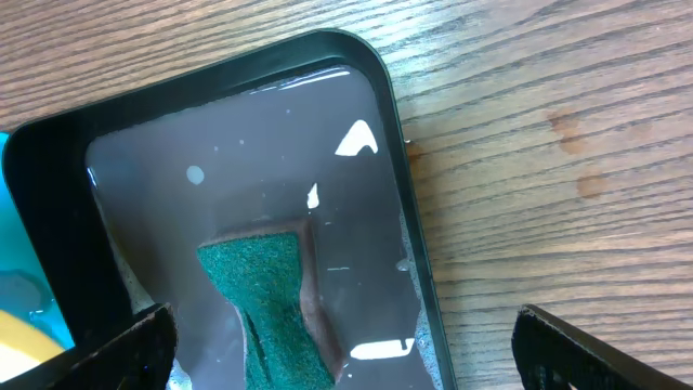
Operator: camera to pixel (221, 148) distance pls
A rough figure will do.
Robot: Pixel (221, 148) sits about 19 cm away.
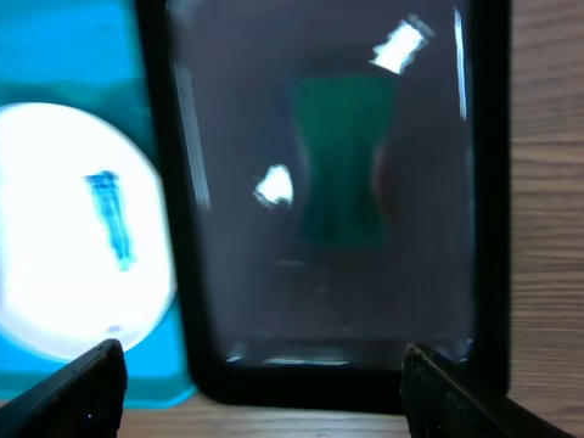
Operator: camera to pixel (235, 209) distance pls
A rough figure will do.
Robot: Pixel (235, 209) sits about 26 cm away.
